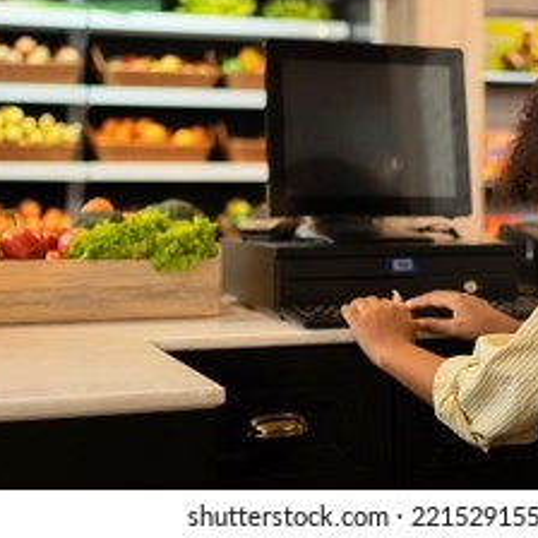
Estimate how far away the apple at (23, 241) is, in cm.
246.3
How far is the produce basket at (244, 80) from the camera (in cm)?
509.0
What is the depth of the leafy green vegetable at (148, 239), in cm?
249.6
